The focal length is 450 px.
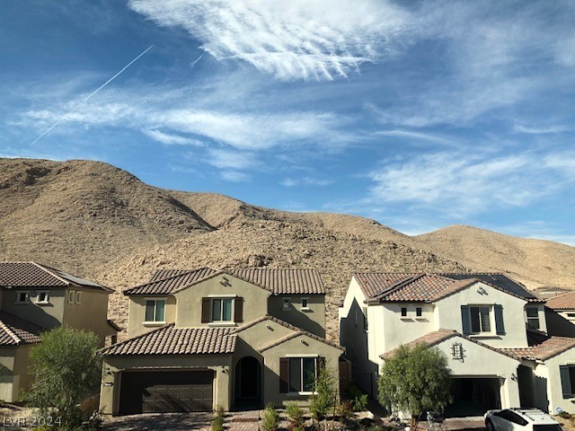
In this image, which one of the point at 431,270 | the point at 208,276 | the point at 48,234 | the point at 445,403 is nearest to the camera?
the point at 445,403

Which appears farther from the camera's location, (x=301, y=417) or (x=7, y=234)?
(x=7, y=234)

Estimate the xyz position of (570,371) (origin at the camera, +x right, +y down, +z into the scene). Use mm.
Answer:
(13976, 7710, 22281)

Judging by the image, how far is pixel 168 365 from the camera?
2308 cm

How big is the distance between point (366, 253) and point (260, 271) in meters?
39.6

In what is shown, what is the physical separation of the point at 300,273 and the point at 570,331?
18660mm

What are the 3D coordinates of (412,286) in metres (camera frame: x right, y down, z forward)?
(7.53, 4.29, 27.08)

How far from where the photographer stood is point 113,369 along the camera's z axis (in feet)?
75.4

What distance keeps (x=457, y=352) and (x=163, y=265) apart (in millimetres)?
50639

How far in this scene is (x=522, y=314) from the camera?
981 inches

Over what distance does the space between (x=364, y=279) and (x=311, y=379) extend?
30.2 feet

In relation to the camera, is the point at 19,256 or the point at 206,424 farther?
the point at 19,256

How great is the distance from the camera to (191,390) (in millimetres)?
23625

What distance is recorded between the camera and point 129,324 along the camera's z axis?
1099 inches

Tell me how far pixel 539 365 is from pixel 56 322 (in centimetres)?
2784

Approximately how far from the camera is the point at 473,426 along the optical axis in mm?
21453

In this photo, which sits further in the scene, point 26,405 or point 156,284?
point 156,284

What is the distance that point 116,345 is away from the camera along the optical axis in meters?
23.7

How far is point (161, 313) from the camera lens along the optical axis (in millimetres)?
28156

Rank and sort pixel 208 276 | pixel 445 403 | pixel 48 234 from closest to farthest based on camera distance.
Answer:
1. pixel 445 403
2. pixel 208 276
3. pixel 48 234

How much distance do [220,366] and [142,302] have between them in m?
7.96

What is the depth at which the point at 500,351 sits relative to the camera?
22.8m

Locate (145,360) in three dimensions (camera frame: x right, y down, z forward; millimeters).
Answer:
(-7300, 7439, 23094)
